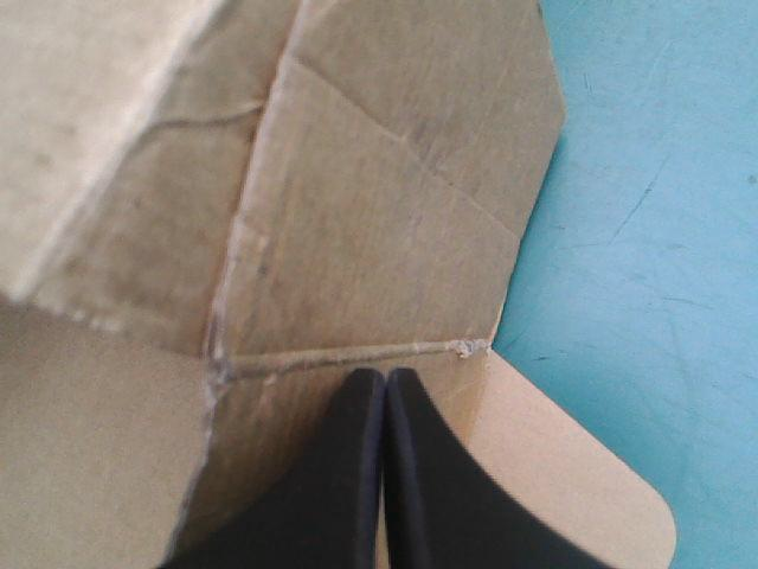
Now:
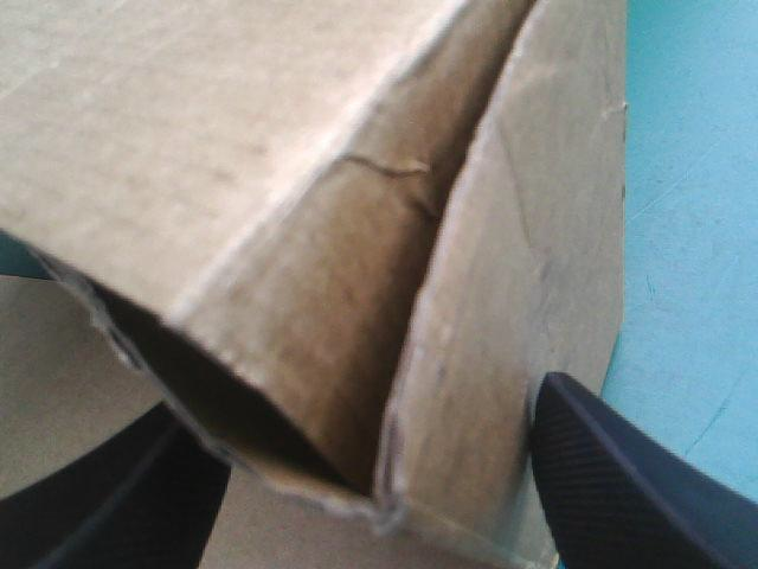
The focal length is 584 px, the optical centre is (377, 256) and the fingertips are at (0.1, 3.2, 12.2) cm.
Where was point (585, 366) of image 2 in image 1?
[507, 180]
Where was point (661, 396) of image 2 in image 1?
[593, 186]
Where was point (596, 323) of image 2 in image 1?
[518, 139]
